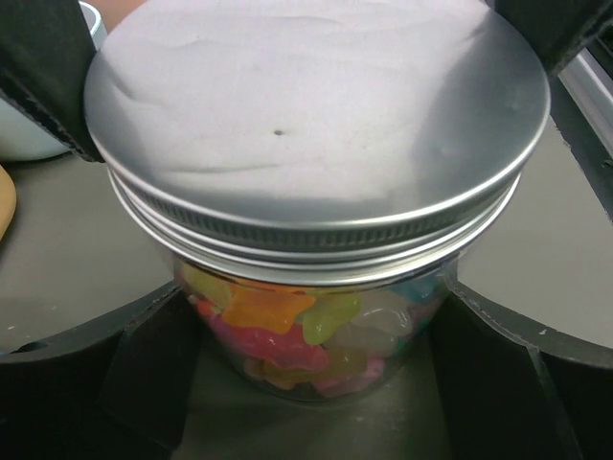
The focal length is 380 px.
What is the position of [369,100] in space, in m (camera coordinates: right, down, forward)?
(0.009, -0.021, 0.060)

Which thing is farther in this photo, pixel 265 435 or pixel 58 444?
pixel 265 435

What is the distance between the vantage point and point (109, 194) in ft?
0.602

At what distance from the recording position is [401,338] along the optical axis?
100mm

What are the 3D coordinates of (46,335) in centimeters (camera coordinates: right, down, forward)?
(-10.1, 4.0, 14.1)

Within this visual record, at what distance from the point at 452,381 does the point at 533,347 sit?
1.76 inches

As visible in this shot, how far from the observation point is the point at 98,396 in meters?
0.073

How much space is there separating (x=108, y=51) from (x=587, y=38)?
86 millimetres

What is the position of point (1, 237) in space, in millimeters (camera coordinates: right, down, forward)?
(-136, 3, 162)

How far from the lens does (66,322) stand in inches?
5.67

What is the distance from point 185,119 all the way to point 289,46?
0.025 metres

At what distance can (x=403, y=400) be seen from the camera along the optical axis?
127mm

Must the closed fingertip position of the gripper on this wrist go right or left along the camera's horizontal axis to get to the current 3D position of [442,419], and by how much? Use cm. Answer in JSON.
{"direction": "right", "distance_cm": 4.2}

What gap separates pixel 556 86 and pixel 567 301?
17.3cm

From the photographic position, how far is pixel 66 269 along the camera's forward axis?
0.520 ft

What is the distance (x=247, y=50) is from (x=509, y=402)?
0.291ft

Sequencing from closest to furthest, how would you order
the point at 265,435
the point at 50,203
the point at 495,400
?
the point at 495,400 < the point at 265,435 < the point at 50,203

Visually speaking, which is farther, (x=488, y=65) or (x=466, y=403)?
(x=466, y=403)

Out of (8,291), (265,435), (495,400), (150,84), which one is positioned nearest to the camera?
(150,84)

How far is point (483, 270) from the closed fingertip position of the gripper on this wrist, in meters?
0.072

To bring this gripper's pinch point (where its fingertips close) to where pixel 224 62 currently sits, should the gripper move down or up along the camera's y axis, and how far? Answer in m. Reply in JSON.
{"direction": "up", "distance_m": 0.049}

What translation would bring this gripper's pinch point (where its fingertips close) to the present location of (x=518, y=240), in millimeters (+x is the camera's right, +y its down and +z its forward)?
(92, -15, 17)

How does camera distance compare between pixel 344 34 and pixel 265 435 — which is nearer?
pixel 344 34

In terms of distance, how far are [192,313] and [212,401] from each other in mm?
31

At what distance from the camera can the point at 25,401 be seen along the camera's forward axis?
0.056m

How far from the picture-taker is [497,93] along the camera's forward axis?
6.1 centimetres

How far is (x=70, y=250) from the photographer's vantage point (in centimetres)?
16.5
